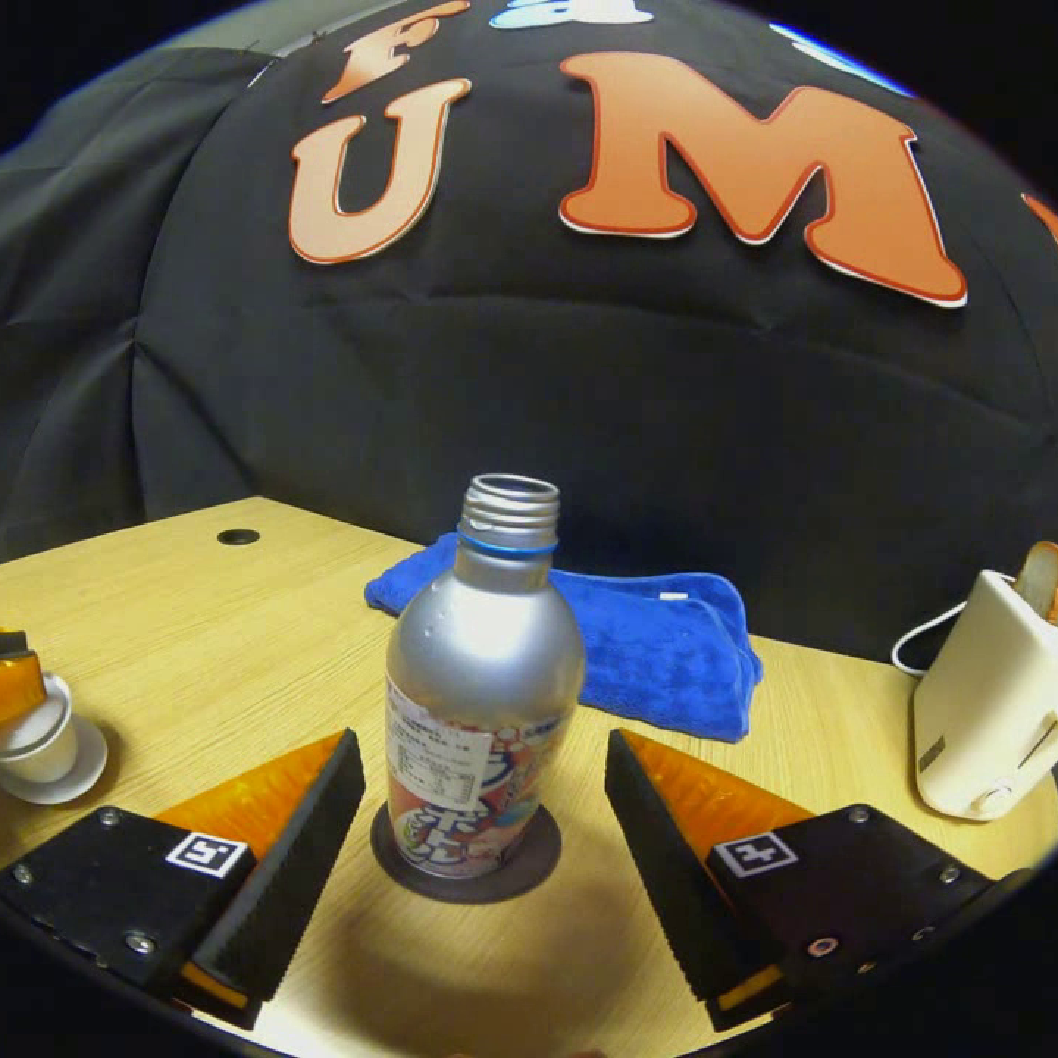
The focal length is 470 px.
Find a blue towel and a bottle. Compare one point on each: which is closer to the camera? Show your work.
Blue towel: at (676, 670), depth: about 31.1 cm
Bottle: at (487, 637), depth: about 10.8 cm
Depths: 10.8 < 31.1
Answer: bottle
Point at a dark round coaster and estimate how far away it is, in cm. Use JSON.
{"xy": [526, 869], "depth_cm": 16.5}
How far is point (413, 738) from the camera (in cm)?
12.1
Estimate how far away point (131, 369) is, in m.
0.62
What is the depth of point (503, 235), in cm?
33.0
